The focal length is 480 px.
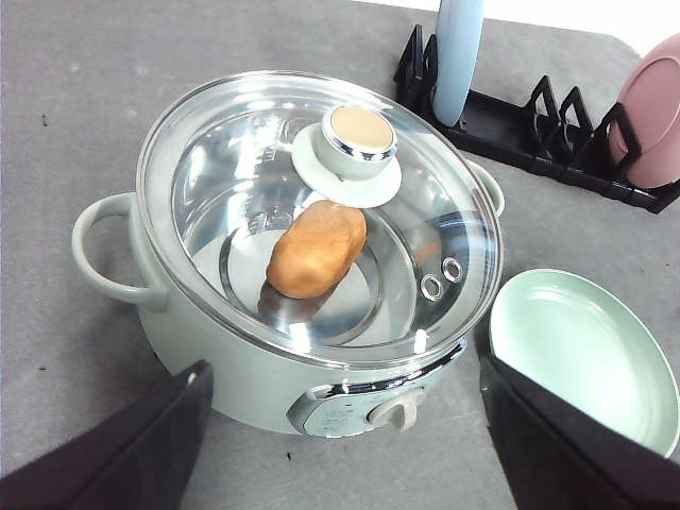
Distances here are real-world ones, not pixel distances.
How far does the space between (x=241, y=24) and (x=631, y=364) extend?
626 millimetres

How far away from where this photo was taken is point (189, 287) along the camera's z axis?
0.817 ft

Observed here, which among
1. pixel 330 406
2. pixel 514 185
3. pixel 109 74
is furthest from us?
pixel 514 185

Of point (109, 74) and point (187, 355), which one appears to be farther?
point (109, 74)

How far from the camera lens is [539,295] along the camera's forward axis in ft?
1.696

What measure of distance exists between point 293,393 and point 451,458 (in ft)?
0.595

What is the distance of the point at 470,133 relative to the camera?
0.620 m

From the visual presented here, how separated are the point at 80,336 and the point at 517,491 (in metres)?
0.348

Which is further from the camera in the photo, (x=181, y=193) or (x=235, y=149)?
(x=235, y=149)

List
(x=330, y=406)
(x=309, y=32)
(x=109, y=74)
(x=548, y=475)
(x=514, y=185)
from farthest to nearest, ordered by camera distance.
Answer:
(x=309, y=32), (x=514, y=185), (x=109, y=74), (x=330, y=406), (x=548, y=475)

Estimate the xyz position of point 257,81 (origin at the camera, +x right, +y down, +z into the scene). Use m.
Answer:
(-0.070, -0.126, 0.353)

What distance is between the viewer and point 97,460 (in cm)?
7.9

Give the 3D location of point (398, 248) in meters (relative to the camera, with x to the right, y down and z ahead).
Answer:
(0.040, -0.005, 0.430)

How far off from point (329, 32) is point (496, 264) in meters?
0.519

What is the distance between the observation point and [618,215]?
659mm

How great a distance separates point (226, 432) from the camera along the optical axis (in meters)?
0.349

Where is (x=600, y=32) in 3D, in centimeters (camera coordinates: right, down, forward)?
(51.5, -46.3, 101.1)

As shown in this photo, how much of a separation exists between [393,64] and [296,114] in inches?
15.16

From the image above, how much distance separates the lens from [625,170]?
0.650 metres

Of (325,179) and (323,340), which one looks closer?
(325,179)

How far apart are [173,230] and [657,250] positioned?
0.621 metres

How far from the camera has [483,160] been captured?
0.642 meters

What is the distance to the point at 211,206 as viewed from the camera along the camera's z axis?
37.5 cm
